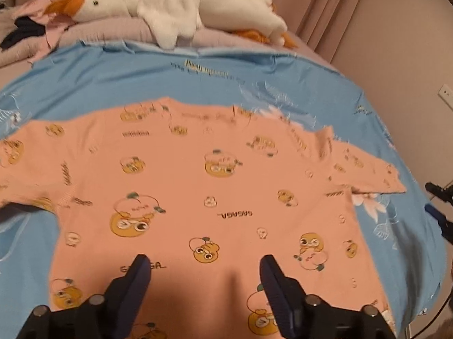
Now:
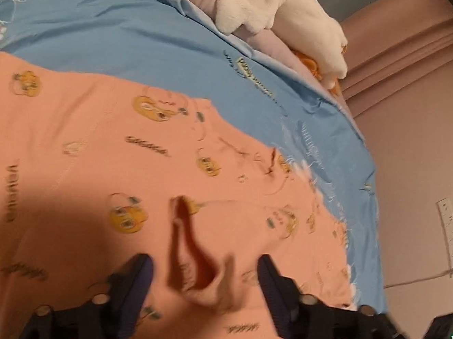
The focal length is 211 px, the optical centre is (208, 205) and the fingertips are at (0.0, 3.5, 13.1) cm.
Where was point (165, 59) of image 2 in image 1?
[131, 87]
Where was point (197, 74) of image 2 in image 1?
[156, 86]
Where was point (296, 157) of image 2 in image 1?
[261, 106]
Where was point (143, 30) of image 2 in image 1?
[109, 77]
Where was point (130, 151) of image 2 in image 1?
[126, 139]
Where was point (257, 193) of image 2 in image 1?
[225, 135]
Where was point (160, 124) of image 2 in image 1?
[140, 122]
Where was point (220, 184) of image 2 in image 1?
[191, 137]
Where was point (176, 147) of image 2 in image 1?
[154, 128]
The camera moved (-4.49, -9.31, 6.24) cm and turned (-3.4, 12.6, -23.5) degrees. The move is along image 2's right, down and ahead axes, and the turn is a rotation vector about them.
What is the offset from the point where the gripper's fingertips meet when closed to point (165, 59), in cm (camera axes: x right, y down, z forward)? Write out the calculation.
Same point in image 1: (131, 87)
Lens distortion: too large to triangulate
Depth by eye ≈ 18.7 cm
Right of the camera ≈ -4.7 cm
Down from the camera ≈ -16.1 cm
Offset = (right, down, depth) - fingertips = (-4.7, -16.1, 18.7) - (0.0, 3.5, 13.1) = (-4.7, -19.6, 5.6) cm
Is that point where the fingertips would close? no
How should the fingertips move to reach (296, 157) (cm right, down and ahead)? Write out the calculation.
Same point in image 1: (261, 106)
Lens distortion: too large to triangulate
Depth by eye ≈ 30.7 cm
Right of the camera ≈ 13.9 cm
Down from the camera ≈ -7.6 cm
Offset = (right, down, depth) - fingertips = (13.9, -7.6, 30.7) - (0.0, 3.5, 13.1) = (13.9, -11.1, 17.6) cm
Is that point where the fingertips would close? no
